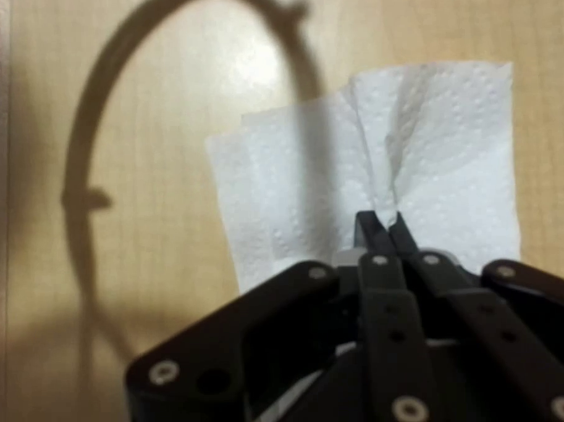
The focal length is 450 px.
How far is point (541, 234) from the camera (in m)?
0.169
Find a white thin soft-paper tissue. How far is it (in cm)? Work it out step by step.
Position in the image: (393, 146)
Edges: (217, 187), (512, 163)
Size in pixels = √((512 - 217)² + (187 - 163)²) = 296 px
True size ≈ 11.2 cm
Distance = focal length × true size / size in pixels = 450 × 11.2 / 296 = 17.0 cm
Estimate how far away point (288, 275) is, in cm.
12.0
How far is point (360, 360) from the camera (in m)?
0.086
